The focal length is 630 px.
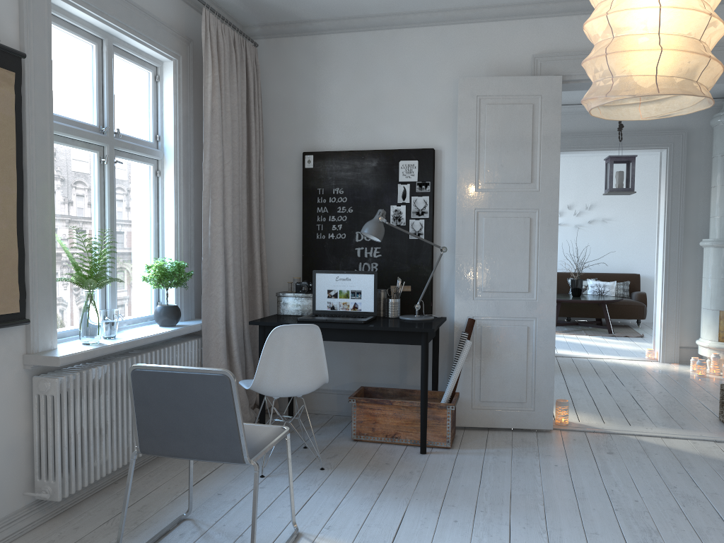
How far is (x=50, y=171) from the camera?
2.80 metres

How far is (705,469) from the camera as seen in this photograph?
11.5 ft

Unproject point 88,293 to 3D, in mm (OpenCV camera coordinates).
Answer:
(-1298, 51, 2977)

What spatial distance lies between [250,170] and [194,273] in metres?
0.83

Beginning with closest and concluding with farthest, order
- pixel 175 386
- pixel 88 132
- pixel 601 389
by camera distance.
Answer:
pixel 175 386 → pixel 88 132 → pixel 601 389

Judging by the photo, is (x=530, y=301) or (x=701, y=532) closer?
(x=701, y=532)

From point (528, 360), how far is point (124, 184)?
9.03 feet

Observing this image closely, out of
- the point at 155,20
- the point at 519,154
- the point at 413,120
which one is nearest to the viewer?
the point at 155,20

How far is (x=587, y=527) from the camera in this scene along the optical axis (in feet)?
9.06

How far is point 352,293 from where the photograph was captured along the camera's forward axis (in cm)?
415

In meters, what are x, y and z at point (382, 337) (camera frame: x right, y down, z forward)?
(0.12, 0.33, 3.76)

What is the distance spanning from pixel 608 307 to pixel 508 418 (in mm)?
6321

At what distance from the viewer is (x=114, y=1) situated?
322 cm

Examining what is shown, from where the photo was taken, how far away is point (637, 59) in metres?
1.51

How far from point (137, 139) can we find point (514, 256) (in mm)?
2455

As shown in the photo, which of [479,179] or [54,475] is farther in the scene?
[479,179]

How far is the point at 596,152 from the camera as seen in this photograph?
23.0 ft

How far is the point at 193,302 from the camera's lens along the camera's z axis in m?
4.07

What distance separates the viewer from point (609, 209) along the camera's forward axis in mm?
10651

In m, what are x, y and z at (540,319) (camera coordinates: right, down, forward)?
(1.18, 0.24, 4.15)

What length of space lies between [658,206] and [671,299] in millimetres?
1076

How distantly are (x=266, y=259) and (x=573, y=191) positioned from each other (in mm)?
7719

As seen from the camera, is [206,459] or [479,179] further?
[479,179]
